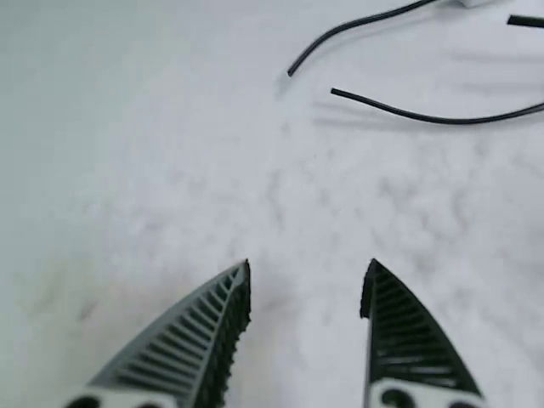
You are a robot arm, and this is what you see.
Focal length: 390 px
Which is the more faraway one, the surface at 51,95 or the surface at 300,126? Answer: The surface at 51,95
What is the depth value of the table at 128,170? Answer: 20.3 cm
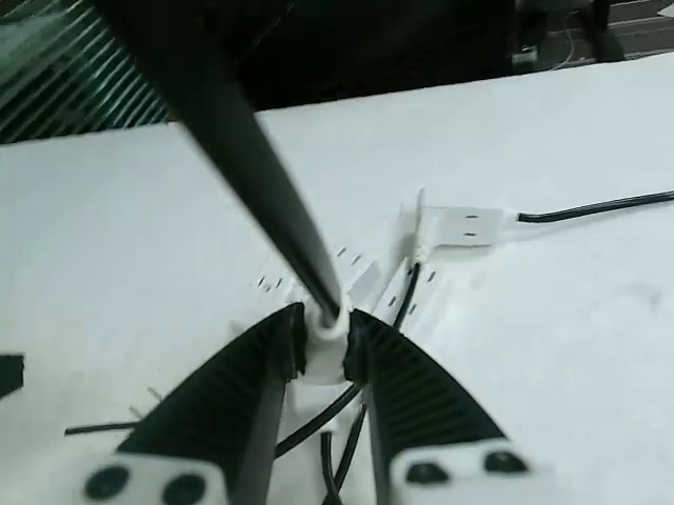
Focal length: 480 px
Which is the more faraway one, the surface at 34,146 or the white plug at 321,357? Answer: The surface at 34,146
What is the depth value of the surface at 357,219? Answer: 32.3 cm
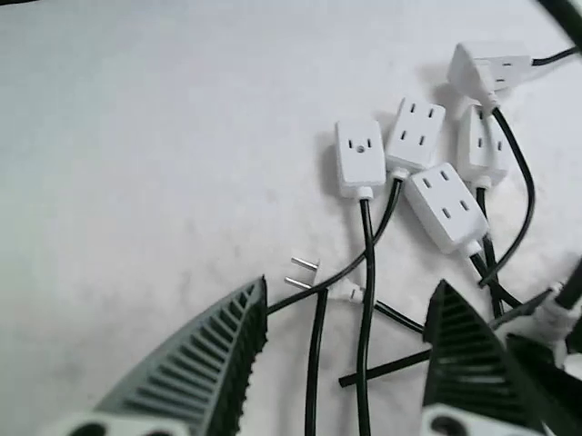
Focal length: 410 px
Which is the more faraway one, the white bench at 136,136 or the small white two-prong plug at 341,290? Answer: The white bench
What is the depth value of the surface at 393,54? Answer: 27.4 cm
